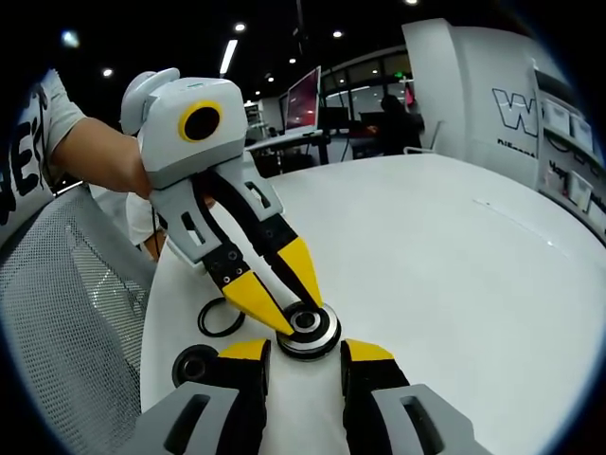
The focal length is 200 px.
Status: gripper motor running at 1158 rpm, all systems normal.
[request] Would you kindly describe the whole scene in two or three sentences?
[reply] A person on the left holds a grey and white gripper over a large white table, with its yellow tips at a round black and silver part. A black ring and another round black piece lie nearby, and a grey mesh chair stands at the left. Behind the table is an office with a monitor, a dark ceiling with lights, and shelves along the right side.
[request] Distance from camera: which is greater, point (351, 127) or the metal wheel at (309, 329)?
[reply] point (351, 127)
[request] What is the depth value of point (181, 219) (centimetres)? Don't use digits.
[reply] ten centimetres
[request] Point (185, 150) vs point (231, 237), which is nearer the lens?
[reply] point (185, 150)
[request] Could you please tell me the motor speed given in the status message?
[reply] 1158 rpm
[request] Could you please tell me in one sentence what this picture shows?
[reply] A hand-held gripper with yellow fingertips is touching a round black and silver part on a white table, while another gripper's jaws reach in from the bottom of the view.
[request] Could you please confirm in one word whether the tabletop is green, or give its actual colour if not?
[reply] White
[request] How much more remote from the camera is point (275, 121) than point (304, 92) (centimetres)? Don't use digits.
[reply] three hundred fifty-seven centimetres
